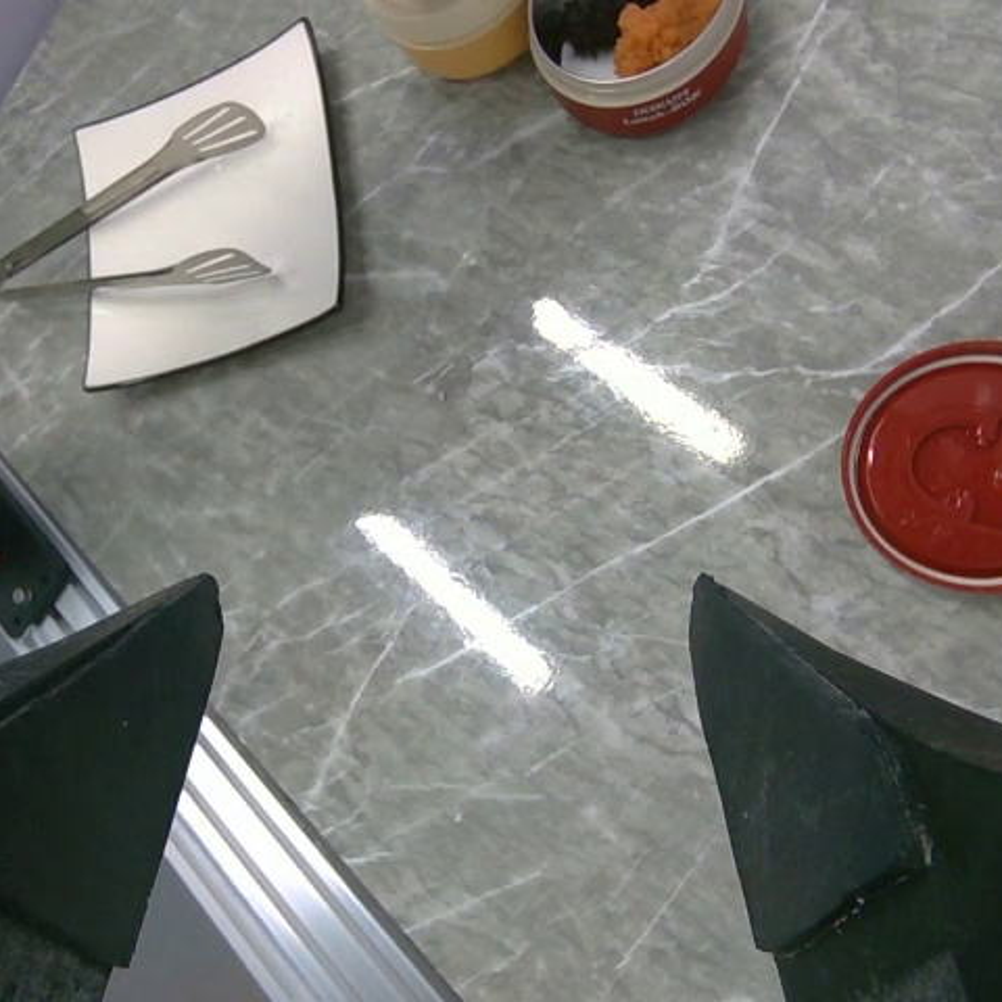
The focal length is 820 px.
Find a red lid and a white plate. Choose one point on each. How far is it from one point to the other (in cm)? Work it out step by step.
Red lid: at (986, 447), depth ≈ 38.3 cm
White plate: at (261, 199), depth ≈ 55.9 cm
Difference across the image ≈ 42.7 cm
Depth difference = 55.9 - 38.3 = 17.6 cm
Distance = √(difference across the image² + depth difference²) = √(42.7² + 17.6²) = 46.2 cm
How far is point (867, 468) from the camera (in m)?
0.40
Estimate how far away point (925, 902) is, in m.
0.07
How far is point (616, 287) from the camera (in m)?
0.47
